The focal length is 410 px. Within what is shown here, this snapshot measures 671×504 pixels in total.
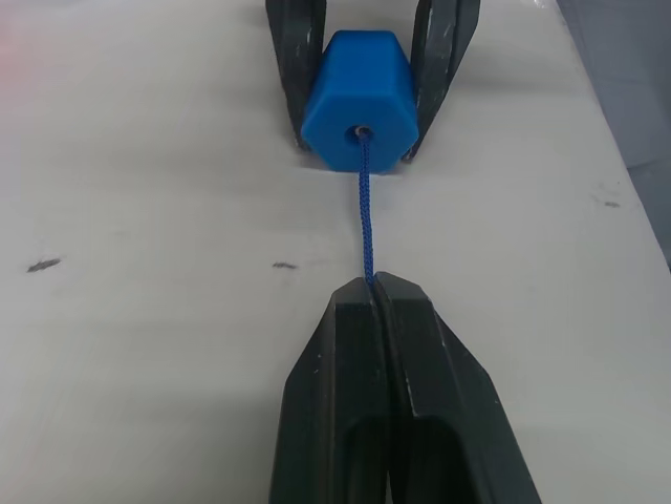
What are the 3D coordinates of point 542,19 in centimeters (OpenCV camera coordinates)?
(9.4, -10.5, 18.6)

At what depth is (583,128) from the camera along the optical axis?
0.497ft

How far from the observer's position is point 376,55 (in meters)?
0.113

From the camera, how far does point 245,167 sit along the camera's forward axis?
0.131 m

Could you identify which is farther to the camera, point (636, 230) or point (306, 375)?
point (636, 230)

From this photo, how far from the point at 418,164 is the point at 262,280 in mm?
63

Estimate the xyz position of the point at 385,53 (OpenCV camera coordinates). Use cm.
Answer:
(1.4, -5.5, 11.4)

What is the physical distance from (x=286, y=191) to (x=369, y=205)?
26mm

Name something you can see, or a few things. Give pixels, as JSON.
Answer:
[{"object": "dark blue lace", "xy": [364, 209]}]

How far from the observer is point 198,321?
10.7cm

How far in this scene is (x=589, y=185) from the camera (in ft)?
0.453

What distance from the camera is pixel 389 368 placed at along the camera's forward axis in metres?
0.065

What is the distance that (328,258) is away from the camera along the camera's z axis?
116 millimetres

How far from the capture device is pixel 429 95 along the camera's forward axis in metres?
0.118

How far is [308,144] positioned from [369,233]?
3.3 centimetres

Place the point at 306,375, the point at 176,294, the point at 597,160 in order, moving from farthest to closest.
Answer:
1. the point at 597,160
2. the point at 176,294
3. the point at 306,375

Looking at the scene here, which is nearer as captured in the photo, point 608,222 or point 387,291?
point 387,291

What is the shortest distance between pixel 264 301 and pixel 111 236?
0.162 feet
